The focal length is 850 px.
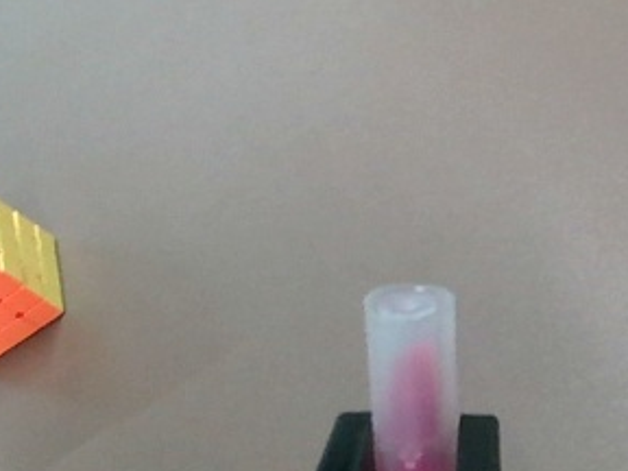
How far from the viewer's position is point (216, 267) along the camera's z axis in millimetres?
439

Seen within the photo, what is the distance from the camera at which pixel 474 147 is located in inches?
15.44

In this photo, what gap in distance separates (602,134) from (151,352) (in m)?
0.24

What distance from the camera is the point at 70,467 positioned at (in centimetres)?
42.0

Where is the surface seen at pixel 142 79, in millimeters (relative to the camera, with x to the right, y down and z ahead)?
(-106, -100, 561)

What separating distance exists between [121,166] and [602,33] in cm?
28.9

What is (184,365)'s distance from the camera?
0.42 metres

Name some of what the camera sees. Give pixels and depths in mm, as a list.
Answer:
- pink marker [413,402]: 139 mm

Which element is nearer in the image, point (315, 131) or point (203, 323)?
point (203, 323)

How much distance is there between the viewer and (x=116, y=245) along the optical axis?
0.49m

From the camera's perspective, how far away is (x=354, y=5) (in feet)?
1.62

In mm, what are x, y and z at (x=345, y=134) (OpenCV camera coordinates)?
(17, -53, 441)

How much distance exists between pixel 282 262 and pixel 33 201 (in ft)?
0.67

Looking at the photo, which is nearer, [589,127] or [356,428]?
[356,428]

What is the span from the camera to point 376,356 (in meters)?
0.14

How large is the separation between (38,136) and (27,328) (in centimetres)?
15.6

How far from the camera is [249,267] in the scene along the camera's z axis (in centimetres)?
42.8

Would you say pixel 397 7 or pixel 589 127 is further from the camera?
pixel 397 7
